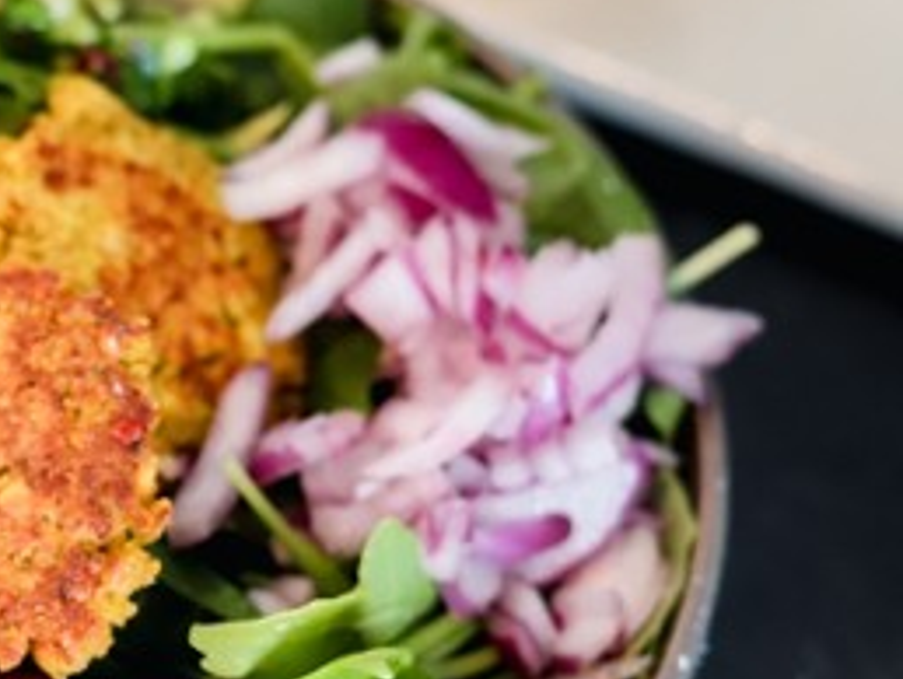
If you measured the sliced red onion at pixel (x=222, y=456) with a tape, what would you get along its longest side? 2.8 centimetres
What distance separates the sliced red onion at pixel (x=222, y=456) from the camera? 63.7 centimetres
